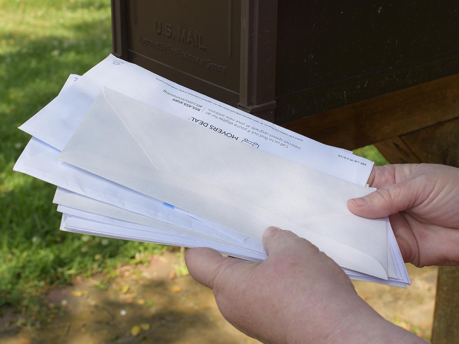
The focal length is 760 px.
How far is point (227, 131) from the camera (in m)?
0.547
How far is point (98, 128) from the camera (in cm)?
52.0
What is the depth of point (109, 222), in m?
0.489
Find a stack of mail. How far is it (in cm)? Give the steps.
Position in the image: (199, 173)
Edge pixels: (25, 123), (391, 231)
Size in the image = √((391 - 25)² + (231 - 123)²) = 382 px
True size ≈ 26.0 cm
Depth = focal length × true size / size in the image = 760 × 26.0 / 382 = 51.7 cm
